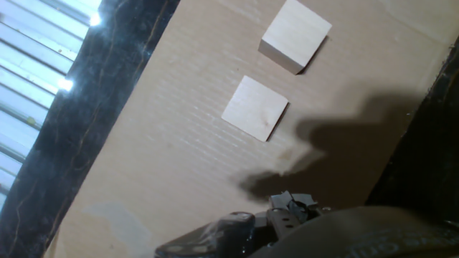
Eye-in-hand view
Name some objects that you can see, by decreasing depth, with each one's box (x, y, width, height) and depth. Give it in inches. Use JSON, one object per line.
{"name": "cardboard sheet", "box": [47, 0, 412, 257], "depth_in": 14.7}
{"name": "wooden block", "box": [222, 76, 66, 65], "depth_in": 12.8}
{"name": "wooden block", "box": [259, 0, 72, 75], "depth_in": 12.3}

